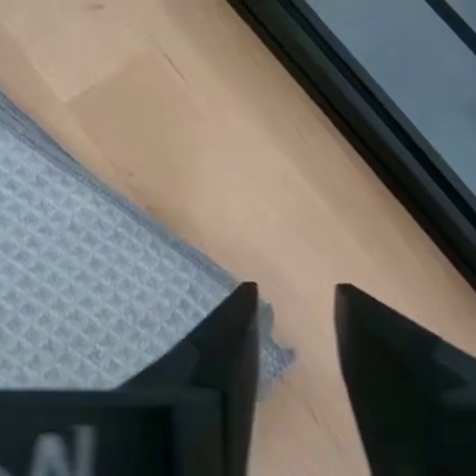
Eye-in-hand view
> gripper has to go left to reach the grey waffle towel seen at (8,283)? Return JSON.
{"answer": true}
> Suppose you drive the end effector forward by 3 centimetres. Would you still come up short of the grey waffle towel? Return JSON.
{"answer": true}
